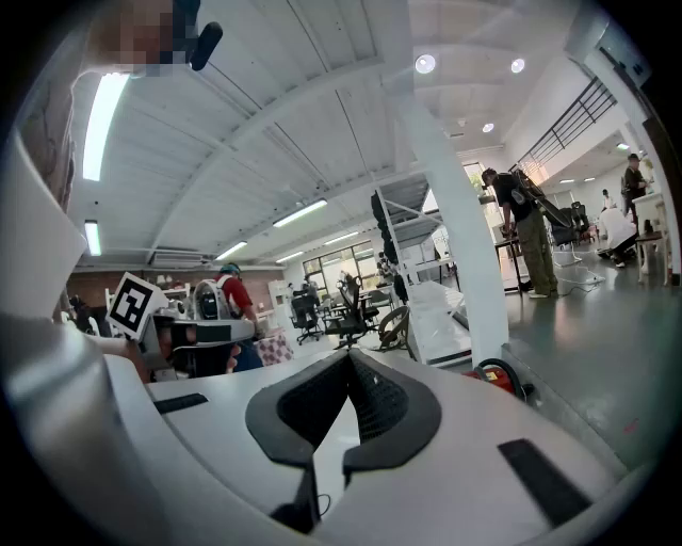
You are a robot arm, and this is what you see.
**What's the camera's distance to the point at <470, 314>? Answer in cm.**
103.6 centimeters

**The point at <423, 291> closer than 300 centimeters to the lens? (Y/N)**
Y

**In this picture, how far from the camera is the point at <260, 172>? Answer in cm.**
192.4 centimeters

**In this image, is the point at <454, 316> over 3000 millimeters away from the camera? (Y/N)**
N

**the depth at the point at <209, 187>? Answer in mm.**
1782 millimeters

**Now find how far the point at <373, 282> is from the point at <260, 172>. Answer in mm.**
3842 millimeters

